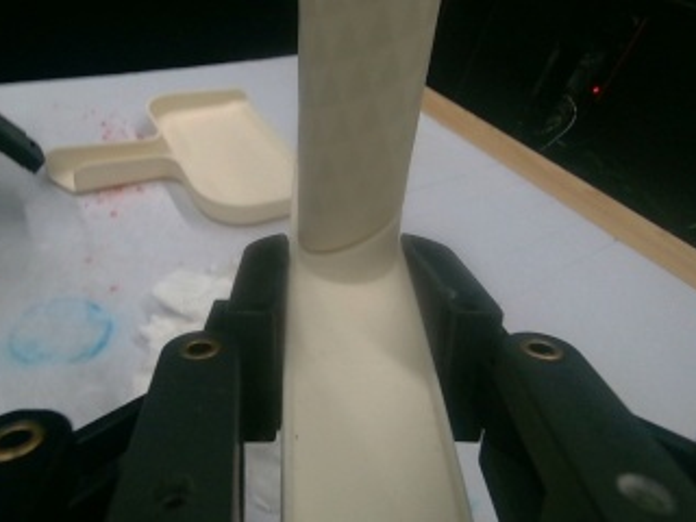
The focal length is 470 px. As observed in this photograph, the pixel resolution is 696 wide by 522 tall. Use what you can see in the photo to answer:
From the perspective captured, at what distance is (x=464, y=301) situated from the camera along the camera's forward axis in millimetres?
83

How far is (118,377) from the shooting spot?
217 millimetres

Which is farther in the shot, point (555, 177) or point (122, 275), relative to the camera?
point (555, 177)

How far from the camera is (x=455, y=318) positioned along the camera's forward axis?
8.1 centimetres

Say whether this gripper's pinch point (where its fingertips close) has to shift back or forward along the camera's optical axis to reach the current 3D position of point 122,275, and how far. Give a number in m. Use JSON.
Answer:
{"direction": "forward", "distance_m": 0.151}

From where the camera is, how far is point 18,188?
301mm

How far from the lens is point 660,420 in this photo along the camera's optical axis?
0.267 meters

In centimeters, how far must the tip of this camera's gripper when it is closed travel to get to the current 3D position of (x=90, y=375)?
16.6

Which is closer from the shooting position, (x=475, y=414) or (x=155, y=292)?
(x=475, y=414)

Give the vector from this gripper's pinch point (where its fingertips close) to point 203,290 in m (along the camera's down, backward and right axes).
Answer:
(0.008, -0.154, -0.082)

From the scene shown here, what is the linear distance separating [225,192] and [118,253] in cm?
9.3

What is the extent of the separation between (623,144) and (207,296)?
183.6cm

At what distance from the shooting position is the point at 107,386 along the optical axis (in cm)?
21.3

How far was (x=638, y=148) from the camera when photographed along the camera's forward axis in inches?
66.07

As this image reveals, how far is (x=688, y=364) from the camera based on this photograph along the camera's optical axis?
0.304 metres

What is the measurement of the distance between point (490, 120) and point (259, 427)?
1.670 meters

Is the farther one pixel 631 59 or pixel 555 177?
pixel 631 59

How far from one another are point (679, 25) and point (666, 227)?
2.032ft

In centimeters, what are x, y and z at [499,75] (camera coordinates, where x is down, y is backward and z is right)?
(-56.6, -148.1, 45.6)

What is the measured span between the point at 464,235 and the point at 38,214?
294mm

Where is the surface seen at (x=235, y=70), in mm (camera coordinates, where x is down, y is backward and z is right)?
(-207, -505, -122)

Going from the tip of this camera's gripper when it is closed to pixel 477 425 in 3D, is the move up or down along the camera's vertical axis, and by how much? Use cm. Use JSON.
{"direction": "down", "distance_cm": 2.0}

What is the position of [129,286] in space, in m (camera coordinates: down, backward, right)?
(0.014, -0.259, -0.125)

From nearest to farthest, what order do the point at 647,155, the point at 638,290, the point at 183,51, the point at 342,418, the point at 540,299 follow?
the point at 342,418 < the point at 540,299 < the point at 638,290 < the point at 183,51 < the point at 647,155

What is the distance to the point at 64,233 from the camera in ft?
0.913

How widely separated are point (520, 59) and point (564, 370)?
163.2 cm

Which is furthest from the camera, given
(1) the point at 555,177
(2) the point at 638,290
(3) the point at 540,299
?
(1) the point at 555,177
